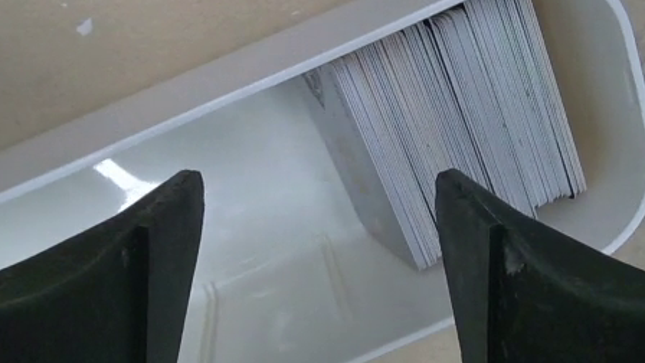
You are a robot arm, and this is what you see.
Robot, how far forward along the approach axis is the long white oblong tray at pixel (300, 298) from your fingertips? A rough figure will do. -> Approx. 2 cm.
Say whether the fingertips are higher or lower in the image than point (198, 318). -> Higher.
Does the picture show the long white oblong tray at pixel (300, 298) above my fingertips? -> No.
